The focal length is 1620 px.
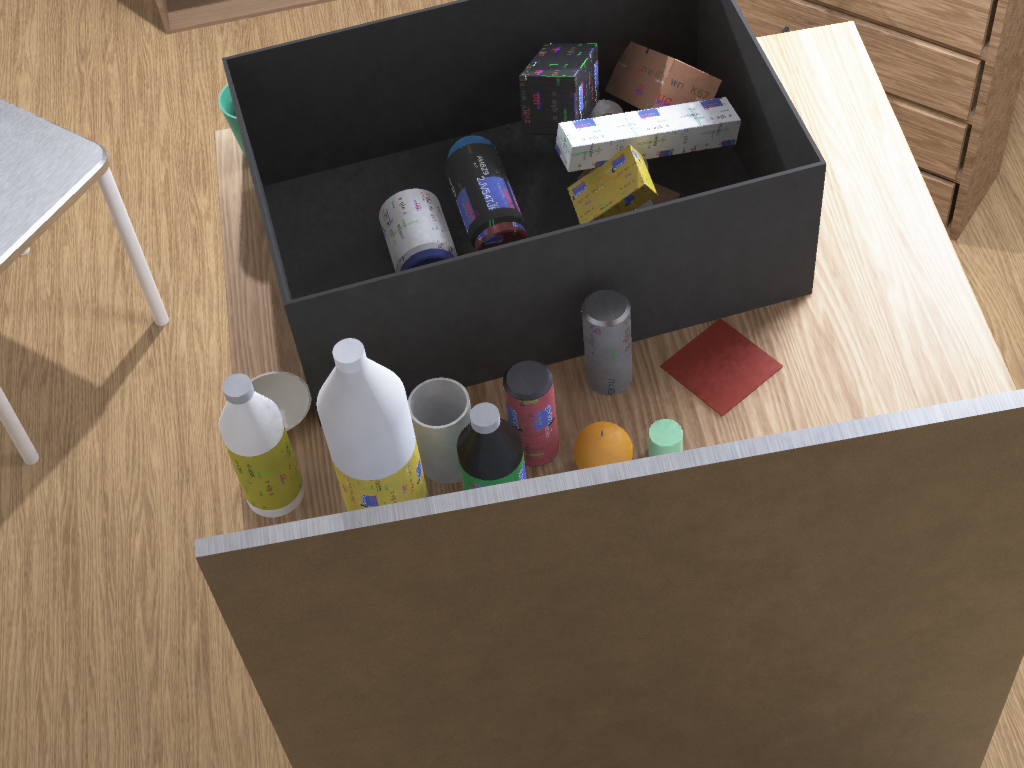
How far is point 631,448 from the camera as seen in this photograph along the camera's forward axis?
1760 millimetres

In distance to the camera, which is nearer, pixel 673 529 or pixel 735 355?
pixel 673 529

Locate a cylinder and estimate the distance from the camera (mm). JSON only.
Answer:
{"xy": [664, 437], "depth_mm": 1760}

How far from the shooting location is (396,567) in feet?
5.199

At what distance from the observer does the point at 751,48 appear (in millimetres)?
1880

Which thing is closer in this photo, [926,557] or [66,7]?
[926,557]

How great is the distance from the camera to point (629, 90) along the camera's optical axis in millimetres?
2008

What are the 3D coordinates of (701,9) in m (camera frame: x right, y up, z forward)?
(0.239, 0.473, 2.041)

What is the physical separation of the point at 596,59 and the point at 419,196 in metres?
0.285

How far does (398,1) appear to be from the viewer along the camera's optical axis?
3724mm

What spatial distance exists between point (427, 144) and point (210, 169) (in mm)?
1445

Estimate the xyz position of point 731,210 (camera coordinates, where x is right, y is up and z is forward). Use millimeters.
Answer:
(239, 189, 1759)

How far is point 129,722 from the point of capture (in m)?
2.690

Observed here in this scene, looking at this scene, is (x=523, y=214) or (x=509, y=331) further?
(x=523, y=214)

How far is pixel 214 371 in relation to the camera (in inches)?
122.79

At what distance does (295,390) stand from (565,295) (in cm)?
34.0

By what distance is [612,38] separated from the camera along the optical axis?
2.055 m

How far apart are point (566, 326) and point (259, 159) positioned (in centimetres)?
49.0

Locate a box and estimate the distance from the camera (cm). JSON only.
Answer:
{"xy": [613, 187], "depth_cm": 185.2}
